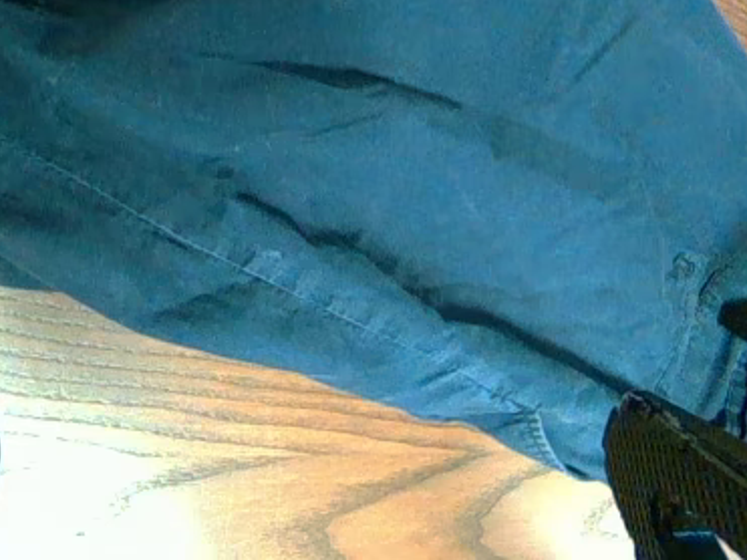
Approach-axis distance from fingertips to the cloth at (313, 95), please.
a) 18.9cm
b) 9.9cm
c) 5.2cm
a)
